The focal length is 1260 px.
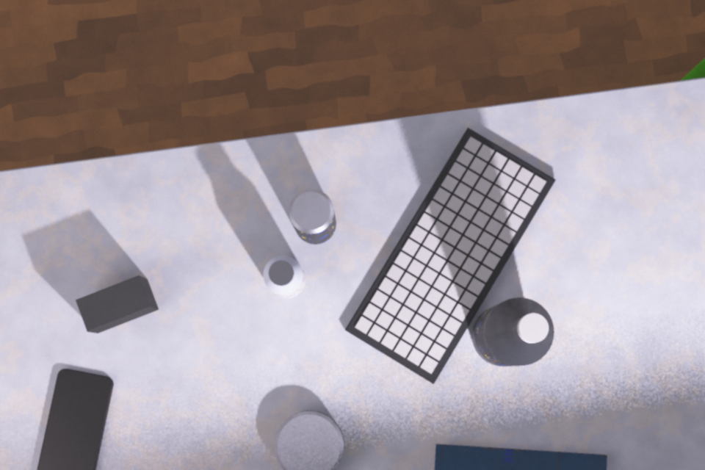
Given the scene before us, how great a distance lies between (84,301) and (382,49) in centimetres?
118.0

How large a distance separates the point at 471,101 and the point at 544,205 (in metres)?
0.961

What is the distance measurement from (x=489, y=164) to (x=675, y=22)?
1122 mm

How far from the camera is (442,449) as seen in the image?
5.129 feet

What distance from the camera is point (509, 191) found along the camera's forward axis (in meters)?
1.590

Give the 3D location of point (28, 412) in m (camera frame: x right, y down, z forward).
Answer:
(-0.407, 0.223, 1.583)

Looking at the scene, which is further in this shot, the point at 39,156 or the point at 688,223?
the point at 39,156

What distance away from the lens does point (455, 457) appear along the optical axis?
156.2 centimetres

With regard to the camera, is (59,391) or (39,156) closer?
(59,391)

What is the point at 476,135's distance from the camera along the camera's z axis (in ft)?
5.254

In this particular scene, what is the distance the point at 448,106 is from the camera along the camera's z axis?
2538mm

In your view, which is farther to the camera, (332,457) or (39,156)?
(39,156)

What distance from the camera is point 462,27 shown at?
255.5 centimetres

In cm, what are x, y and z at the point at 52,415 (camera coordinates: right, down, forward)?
(-37.4, 22.5, 157.4)

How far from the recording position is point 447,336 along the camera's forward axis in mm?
1572

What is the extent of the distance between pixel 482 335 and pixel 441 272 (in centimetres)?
16.2

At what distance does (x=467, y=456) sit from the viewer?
1.562m
